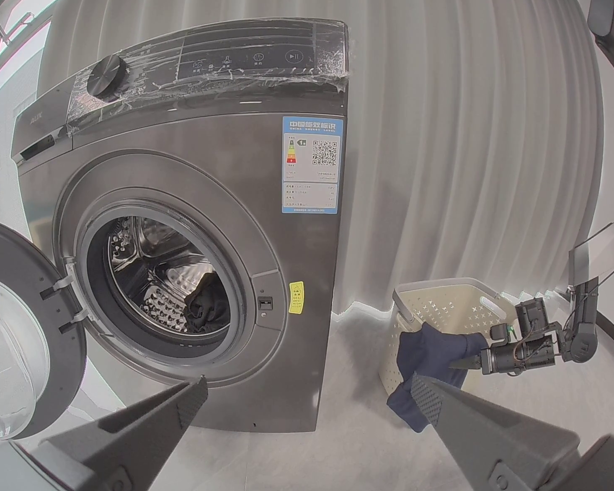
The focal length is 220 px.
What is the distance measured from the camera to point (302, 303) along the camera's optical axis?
12.07 inches

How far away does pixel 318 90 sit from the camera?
0.211m

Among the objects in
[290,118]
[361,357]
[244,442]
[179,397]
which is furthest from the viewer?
[361,357]

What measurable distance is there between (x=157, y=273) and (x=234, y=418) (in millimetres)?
496

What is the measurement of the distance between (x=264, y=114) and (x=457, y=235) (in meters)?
1.021

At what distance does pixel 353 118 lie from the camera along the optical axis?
0.701 m

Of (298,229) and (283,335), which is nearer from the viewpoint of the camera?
(298,229)

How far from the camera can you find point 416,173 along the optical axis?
2.513 feet

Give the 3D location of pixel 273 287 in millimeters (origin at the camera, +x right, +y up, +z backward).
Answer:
(-48, -59, -302)

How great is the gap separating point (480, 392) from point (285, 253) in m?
0.883

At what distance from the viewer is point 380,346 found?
2.670 feet

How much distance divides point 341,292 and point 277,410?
0.599 metres

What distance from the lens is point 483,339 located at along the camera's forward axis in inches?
14.91

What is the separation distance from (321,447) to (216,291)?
511 millimetres

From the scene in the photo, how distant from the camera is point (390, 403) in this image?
41.9 cm

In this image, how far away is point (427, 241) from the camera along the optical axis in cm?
90.4

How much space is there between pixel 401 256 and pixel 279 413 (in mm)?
764

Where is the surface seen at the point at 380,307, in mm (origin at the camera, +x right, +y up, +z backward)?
(365, -306, -1021)

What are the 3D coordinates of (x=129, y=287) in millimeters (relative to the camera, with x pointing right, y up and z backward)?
(-468, -100, -465)

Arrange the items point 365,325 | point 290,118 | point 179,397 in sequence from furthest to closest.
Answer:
1. point 365,325
2. point 290,118
3. point 179,397

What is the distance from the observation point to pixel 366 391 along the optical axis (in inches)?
24.17

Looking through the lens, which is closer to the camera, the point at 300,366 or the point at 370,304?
the point at 300,366

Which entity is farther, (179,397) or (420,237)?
(420,237)
